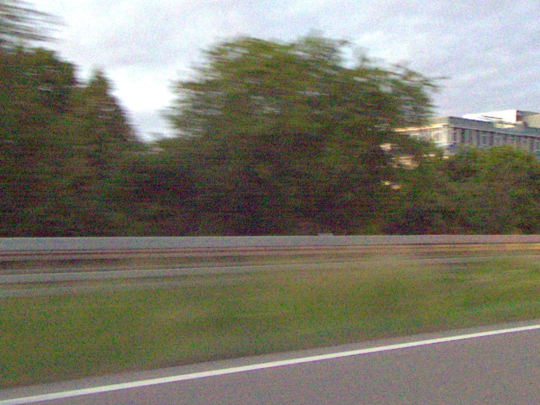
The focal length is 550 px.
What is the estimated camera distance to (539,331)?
24.7 feet

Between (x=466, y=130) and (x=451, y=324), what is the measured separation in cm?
6652

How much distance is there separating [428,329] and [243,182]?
54.1 feet

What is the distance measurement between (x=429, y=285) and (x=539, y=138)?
7691 centimetres

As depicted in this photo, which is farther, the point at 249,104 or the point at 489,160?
the point at 489,160

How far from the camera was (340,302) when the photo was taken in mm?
8038

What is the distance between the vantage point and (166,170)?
898 inches

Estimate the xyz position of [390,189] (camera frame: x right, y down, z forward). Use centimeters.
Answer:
(642, -67, 3050)

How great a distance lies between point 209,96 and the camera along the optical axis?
28.1 m

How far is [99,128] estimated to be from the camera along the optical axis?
30030 mm

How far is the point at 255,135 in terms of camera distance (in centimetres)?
2269

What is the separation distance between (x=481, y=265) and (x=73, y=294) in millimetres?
8644

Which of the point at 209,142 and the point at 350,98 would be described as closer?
the point at 209,142

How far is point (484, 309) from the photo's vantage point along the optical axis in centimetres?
846

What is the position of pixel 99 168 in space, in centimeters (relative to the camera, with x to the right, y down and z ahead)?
(-953, -180, 3017)

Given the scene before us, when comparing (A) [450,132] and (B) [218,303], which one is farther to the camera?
(A) [450,132]

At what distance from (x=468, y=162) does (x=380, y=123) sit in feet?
114

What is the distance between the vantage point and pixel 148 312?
6.83 metres

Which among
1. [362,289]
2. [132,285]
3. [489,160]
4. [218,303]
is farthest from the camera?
[489,160]

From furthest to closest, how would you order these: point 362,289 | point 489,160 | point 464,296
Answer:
point 489,160
point 464,296
point 362,289

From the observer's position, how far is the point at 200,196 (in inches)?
929

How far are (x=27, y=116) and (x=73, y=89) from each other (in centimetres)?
1904

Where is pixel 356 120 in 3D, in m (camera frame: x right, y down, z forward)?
(3.58, -3.30, 23.64)
